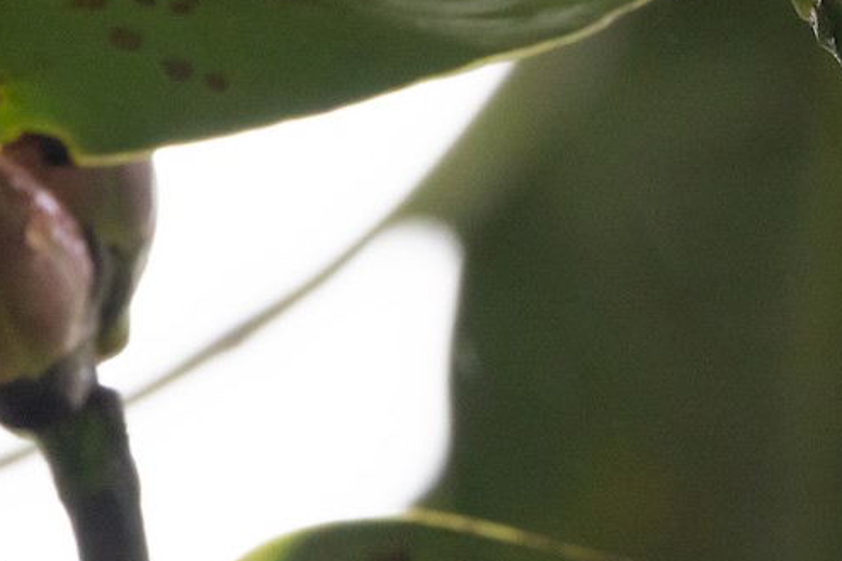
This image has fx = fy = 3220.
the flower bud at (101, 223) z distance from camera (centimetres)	39.0
